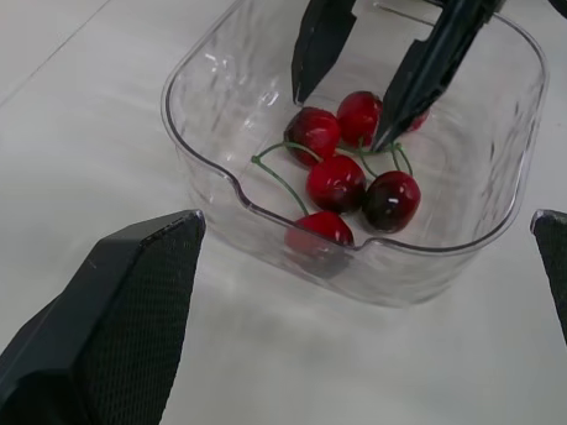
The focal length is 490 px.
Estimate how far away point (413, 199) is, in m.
0.239
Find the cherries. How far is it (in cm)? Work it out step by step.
Location: (336, 179)
Endpoints: (307, 175), (363, 190)
Apparent size = √((363 − 307)² + (190 − 175)²) = 58 px
True size ≈ 2.9 cm
Depth = focal length × true size / apparent size = 490 × 2.9 / 58 = 24.5 cm
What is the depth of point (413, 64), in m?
0.197
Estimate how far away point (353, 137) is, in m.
0.270
